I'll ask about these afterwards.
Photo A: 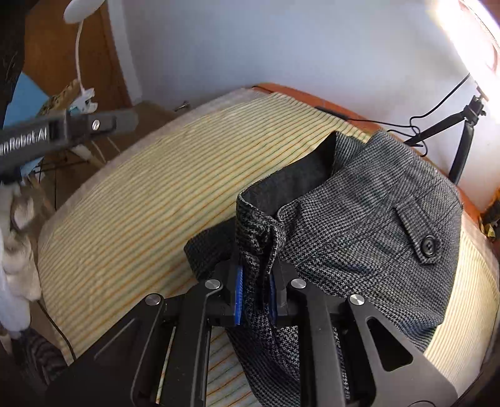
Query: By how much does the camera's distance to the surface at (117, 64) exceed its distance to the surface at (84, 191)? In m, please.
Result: 0.683
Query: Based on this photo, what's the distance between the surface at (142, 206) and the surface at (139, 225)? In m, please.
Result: 0.025
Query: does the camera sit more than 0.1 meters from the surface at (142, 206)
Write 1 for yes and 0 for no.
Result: 1
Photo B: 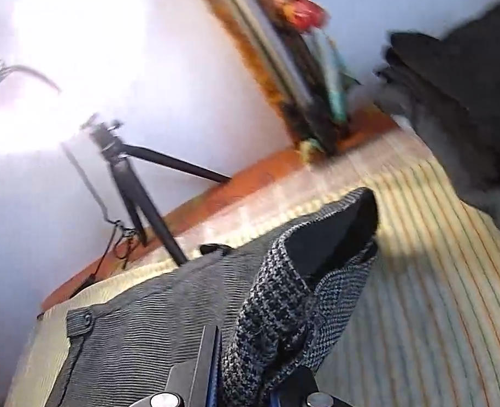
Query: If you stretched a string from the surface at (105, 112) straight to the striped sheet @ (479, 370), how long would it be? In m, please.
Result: 0.454
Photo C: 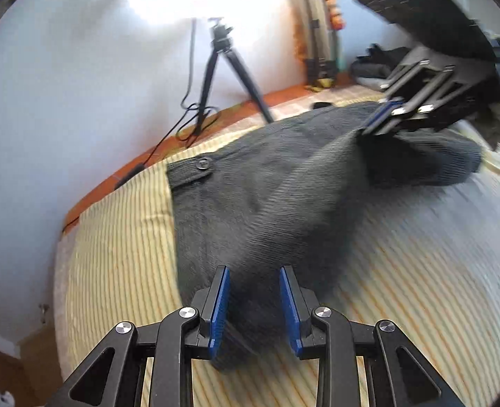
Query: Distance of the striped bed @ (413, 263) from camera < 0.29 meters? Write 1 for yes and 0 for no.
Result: 1
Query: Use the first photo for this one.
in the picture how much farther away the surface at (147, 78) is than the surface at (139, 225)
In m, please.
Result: 0.704
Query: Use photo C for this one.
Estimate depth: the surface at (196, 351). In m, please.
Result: 0.061
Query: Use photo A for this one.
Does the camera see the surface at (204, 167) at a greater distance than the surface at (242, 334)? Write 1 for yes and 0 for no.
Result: 1
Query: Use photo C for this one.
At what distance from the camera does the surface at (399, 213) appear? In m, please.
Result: 0.163
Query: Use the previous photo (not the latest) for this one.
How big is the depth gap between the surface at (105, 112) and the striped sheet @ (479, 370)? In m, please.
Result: 0.266
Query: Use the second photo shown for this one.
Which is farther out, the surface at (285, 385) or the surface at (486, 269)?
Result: surface at (486, 269)
